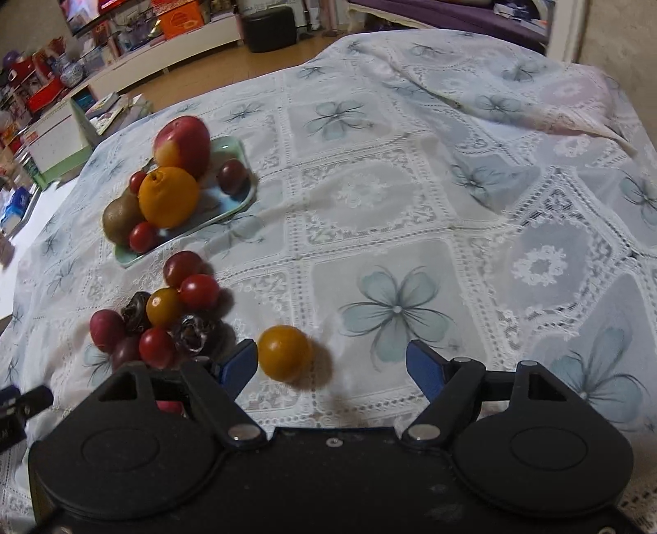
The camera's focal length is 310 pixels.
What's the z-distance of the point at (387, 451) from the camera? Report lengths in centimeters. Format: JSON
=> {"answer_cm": 5.2}
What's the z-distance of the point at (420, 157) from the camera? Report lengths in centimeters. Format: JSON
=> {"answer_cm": 29.7}
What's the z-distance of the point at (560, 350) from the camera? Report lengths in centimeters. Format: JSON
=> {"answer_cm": 14.0}
